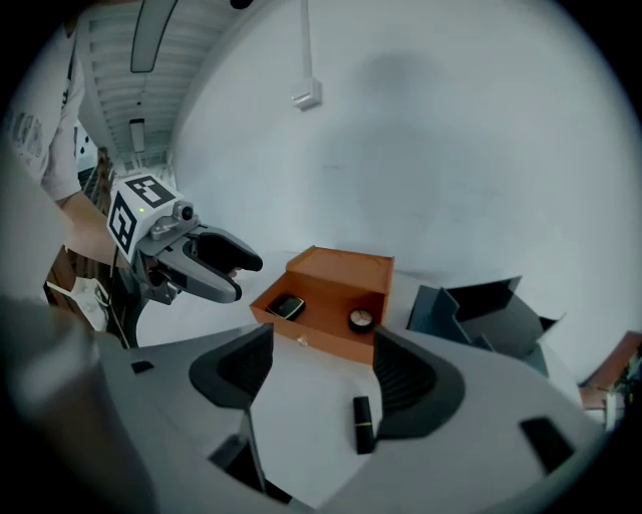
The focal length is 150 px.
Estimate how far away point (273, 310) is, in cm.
30.3
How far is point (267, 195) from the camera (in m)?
0.647
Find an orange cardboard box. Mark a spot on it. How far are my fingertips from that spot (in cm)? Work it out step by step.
Where the fingertips would meet: at (312, 326), depth ≈ 10.7 cm
Orange cardboard box: at (335, 282), depth ≈ 31.8 cm
Ahead = object depth - fingertip depth = 31.8 - 10.7 = 21.1 cm
Right of the fingertips ≈ 3.6 cm
Down from the fingertips ≈ 0.7 cm
Straight-line distance = √(ahead² + right² + down²) = √(21.1² + 3.6² + 0.7²) = 21.4 cm
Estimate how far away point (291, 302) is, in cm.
32.3
